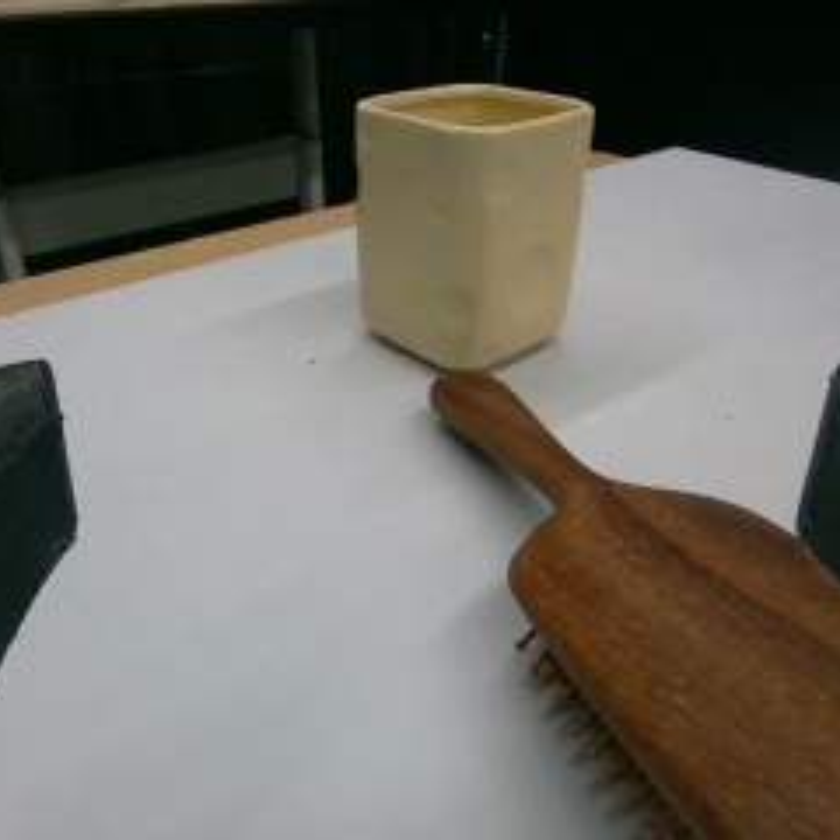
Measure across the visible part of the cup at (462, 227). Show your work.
Physical size ~ 9.9 cm
Edges: (358, 227), (579, 227)
Size in pixels = 579 - 358 = 221 px
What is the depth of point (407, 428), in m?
0.319
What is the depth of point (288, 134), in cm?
191.7
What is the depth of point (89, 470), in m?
0.294
